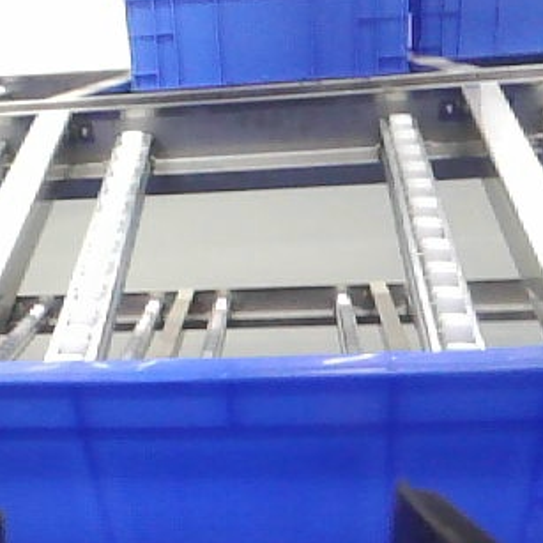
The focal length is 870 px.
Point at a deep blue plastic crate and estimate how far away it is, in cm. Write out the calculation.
Pixel: (315, 20)
Opposite edges: (130, 37), (405, 14)
Size in the image = sqrt((405 - 130)^2 + (37 - 14)^2) = 276 px
True size ≈ 42.0 cm
Distance from the camera = focal length * true size / size in the image = 870 * 42.0 / 276 = 132.4 cm
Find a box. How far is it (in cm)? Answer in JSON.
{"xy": [229, 483], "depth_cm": 41.3}
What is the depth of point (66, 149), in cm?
101.5
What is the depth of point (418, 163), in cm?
89.4
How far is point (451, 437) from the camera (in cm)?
38.4
